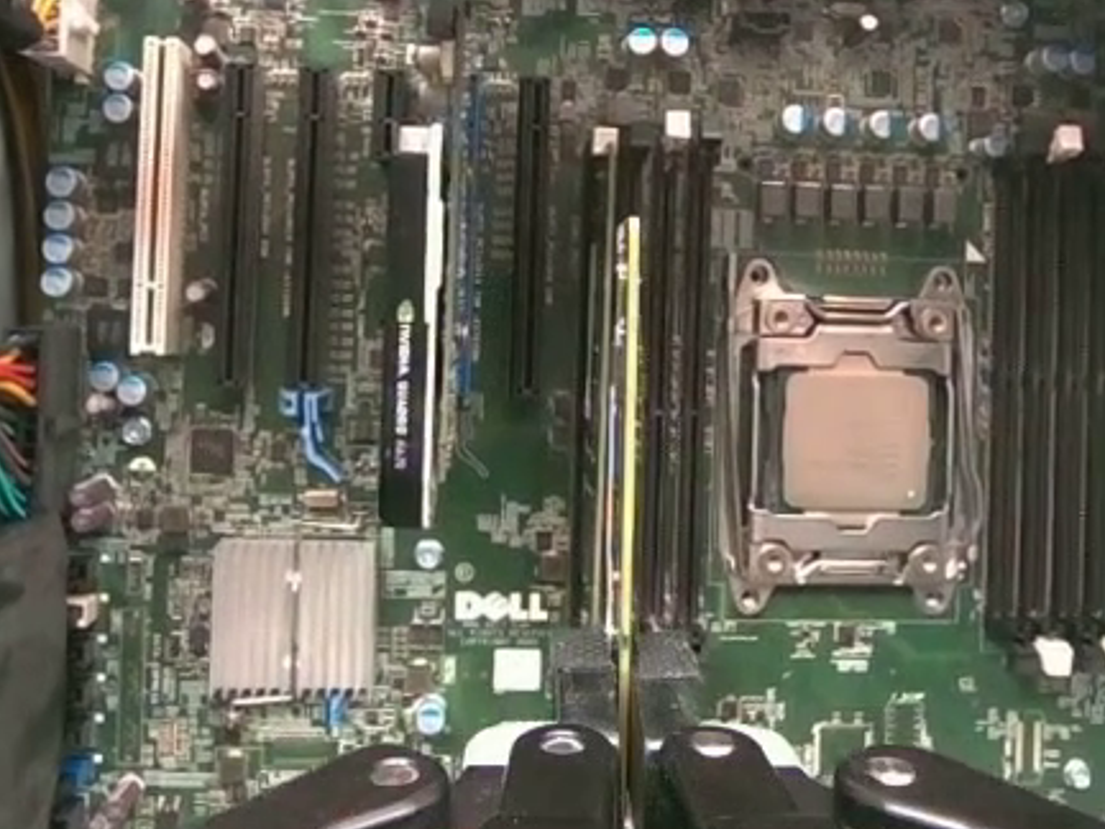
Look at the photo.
Operator: I want to know how far the square processor socket at (855, 428) is from the camera. Report lengths in centimetres.
Robot: 29.2 centimeters
Operator: How wide does the hand have to open to take the square processor socket at (855, 428)? Report lengths in centimetres.
Robot: 4.4 centimeters
